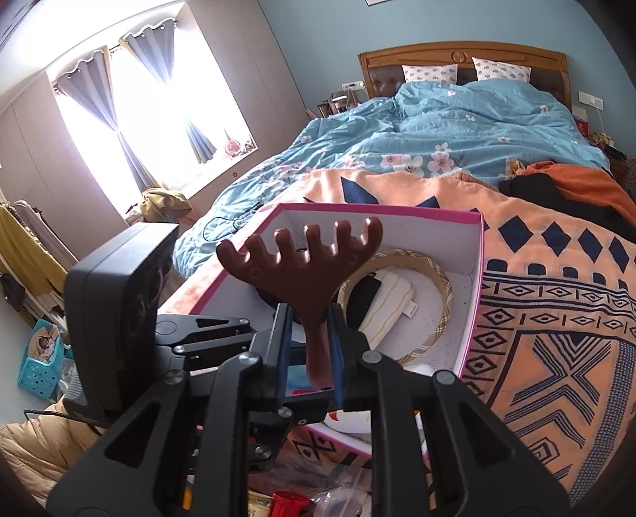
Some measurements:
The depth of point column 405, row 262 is 308mm.
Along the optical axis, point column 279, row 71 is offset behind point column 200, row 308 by 1871mm.
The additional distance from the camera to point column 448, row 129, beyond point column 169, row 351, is 691mm.
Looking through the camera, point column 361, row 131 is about 1173mm away.
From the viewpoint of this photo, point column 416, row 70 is 1316mm away.
